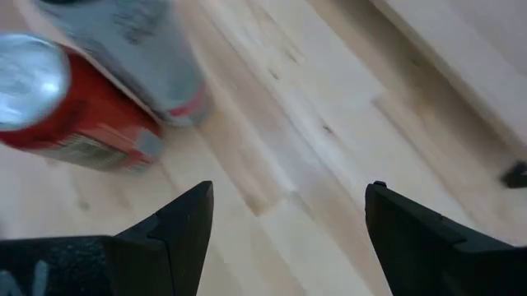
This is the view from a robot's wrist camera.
Q: which way should the red can at (72,122) move sideways to be horizontally centered in the image? one word please.
A: right
Q: Does the white can at (125,31) have to be shifted right or left in the frame to come in line with the gripper?
A: right
Q: To be placed on the red can at (72,122), does the white can at (125,31) have to go down or up in the frame?
A: down
